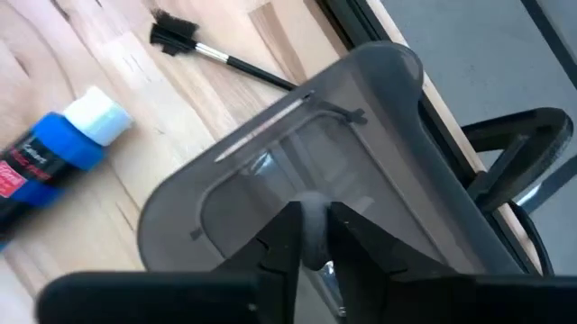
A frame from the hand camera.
Query: From the camera's view, which way should the gripper move to reach the glossy blue plastic bottle at (50, 162): left or right?
Result: Left
Query: To drop the smoky translucent plastic bin at (379, 135) out of the shot soonest, which way should the camera pan, right or left?
Result: Left
